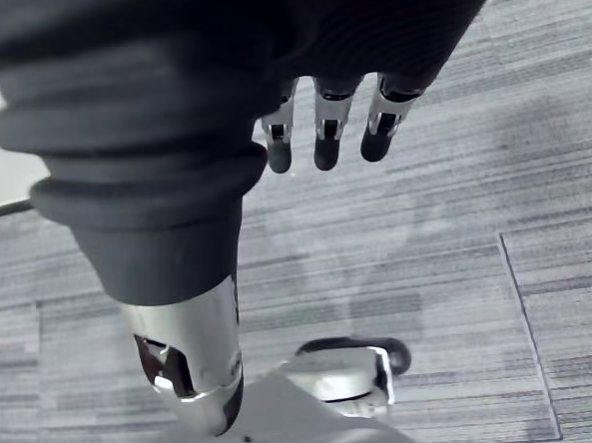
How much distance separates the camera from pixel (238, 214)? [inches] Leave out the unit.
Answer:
2.7
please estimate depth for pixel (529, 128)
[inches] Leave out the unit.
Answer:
21.5
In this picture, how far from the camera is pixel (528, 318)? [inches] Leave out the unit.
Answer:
18.7
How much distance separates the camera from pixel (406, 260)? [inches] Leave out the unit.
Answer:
20.9
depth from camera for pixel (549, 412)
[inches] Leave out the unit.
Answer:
17.4
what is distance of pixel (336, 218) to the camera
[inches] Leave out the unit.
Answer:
22.8
